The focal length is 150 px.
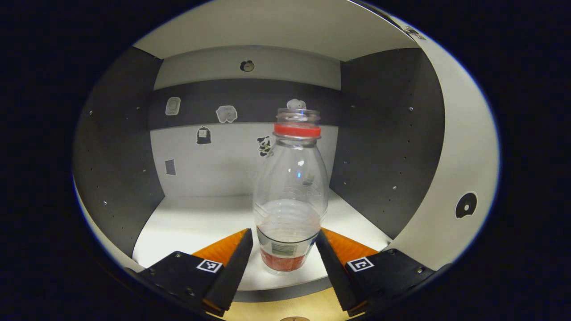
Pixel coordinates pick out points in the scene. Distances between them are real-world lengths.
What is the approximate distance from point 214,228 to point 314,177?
0.255 metres

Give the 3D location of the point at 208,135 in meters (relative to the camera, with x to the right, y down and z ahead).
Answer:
(-0.170, -0.067, 0.280)

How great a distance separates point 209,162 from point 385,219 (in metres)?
0.406

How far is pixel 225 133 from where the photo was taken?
0.290 m

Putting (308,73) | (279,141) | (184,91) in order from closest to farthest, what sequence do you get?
(279,141), (184,91), (308,73)

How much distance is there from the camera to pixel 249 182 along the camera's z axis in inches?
13.71

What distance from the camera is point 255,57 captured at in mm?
242

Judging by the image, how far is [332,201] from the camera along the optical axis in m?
0.351

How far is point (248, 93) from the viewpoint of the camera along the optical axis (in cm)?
27.5

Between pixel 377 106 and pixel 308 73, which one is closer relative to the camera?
pixel 377 106

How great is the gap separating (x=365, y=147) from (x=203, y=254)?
1.098 ft

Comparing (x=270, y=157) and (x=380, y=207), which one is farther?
(x=380, y=207)

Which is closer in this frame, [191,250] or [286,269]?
[286,269]

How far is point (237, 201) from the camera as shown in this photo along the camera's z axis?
33.3 centimetres

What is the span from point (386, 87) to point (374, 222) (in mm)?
319

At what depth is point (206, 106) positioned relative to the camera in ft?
0.837

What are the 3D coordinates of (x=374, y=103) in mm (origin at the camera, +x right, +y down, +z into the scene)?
(188, -140, 233)

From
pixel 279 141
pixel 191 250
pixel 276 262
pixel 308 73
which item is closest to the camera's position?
pixel 279 141

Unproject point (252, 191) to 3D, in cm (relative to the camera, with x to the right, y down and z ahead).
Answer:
(-8.7, 8.6, 36.1)

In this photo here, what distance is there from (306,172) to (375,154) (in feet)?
0.809

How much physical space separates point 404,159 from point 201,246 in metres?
0.387

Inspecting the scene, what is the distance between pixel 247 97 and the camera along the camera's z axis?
0.277 meters

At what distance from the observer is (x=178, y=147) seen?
0.863ft
